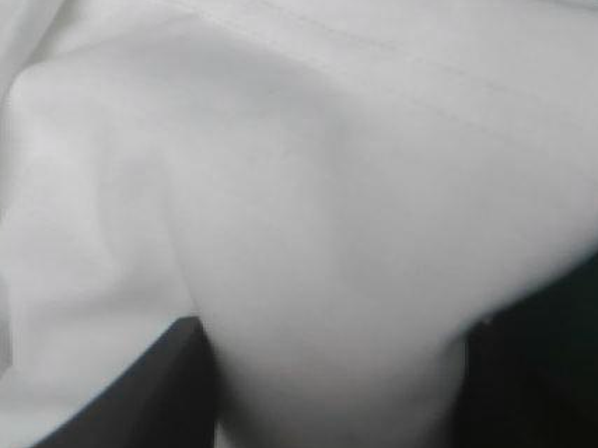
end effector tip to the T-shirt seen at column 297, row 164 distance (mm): 38
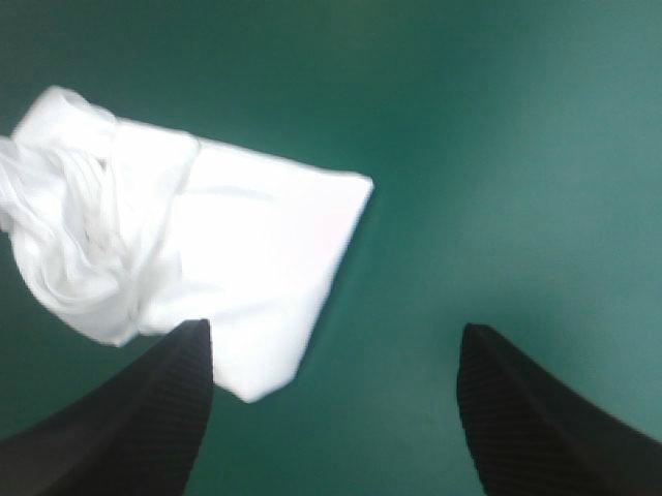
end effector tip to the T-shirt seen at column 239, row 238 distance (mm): 230
